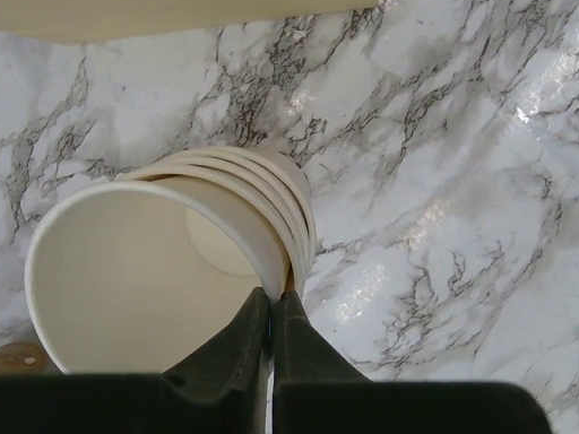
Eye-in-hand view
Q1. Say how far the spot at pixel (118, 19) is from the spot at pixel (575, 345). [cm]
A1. Roughly 38.6 cm.

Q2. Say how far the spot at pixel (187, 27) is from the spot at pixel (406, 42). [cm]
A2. Roughly 14.1 cm.

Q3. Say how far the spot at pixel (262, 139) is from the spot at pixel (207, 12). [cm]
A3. Roughly 8.8 cm.

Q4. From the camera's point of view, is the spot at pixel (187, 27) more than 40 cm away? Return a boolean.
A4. false

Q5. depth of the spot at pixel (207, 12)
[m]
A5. Somewhere near 0.255 m.

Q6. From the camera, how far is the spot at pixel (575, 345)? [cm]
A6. Approximately 33.3 cm.

